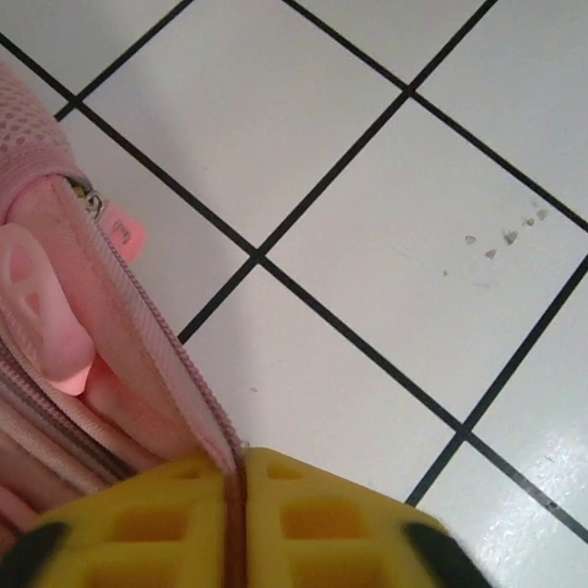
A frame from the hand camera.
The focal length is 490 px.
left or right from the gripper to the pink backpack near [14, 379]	left
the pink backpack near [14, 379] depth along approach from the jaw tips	0.046 metres
